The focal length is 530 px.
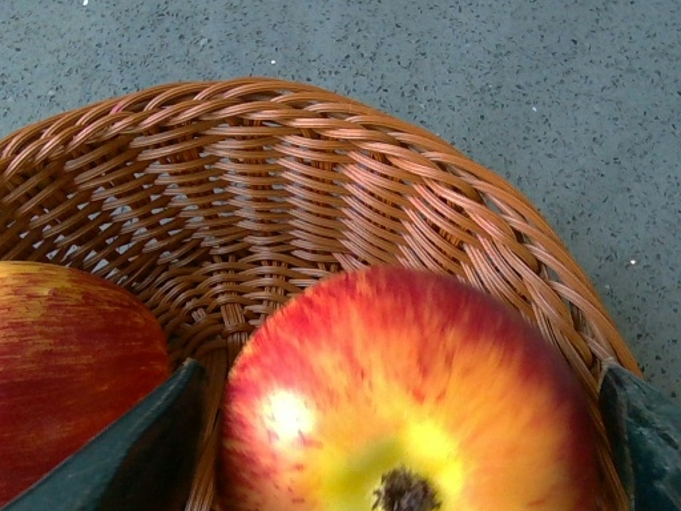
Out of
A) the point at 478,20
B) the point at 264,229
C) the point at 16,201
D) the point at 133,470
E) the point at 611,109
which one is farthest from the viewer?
the point at 478,20

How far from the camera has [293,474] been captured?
7.9 centimetres

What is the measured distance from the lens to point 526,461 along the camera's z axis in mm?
75

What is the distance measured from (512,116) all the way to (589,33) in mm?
71

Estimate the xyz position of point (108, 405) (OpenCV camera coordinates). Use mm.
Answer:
(-58, 38, 133)

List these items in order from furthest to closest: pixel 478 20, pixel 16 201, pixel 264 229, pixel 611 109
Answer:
pixel 478 20, pixel 611 109, pixel 264 229, pixel 16 201

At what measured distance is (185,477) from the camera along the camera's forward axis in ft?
0.285

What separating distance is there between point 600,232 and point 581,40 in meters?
0.110

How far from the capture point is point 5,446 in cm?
11.7

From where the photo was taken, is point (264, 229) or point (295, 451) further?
point (264, 229)

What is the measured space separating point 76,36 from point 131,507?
0.281 m

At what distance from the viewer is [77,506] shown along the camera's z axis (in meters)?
0.064

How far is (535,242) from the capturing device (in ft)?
0.488

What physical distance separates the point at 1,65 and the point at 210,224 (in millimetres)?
168

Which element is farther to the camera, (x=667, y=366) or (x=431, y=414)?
(x=667, y=366)

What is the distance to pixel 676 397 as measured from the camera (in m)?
0.201

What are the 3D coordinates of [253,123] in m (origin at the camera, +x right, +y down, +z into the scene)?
(-0.029, -0.044, 0.177)

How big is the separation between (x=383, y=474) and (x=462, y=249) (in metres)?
0.102

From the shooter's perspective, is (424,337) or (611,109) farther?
(611,109)

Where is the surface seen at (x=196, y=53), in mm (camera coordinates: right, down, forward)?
(-74, -103, 274)

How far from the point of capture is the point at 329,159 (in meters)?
0.176

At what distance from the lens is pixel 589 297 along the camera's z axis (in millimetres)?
140

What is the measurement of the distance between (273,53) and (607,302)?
0.197 m
